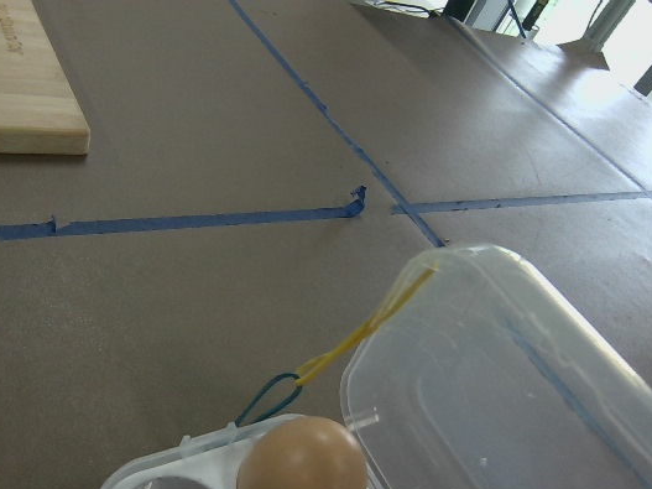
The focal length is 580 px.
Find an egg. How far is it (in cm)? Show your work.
Pixel: (306, 467)
Edges: (237, 488), (362, 455)
Apparent size = √((362 - 237)² + (488 - 455)²) = 129 px
Real size ≈ 4.5 cm
Distance = focal length × real size / apparent size = 580 × 4.5 / 129 = 20.2 cm
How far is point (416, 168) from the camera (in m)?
0.498
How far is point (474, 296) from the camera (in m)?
0.169
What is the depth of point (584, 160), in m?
0.669
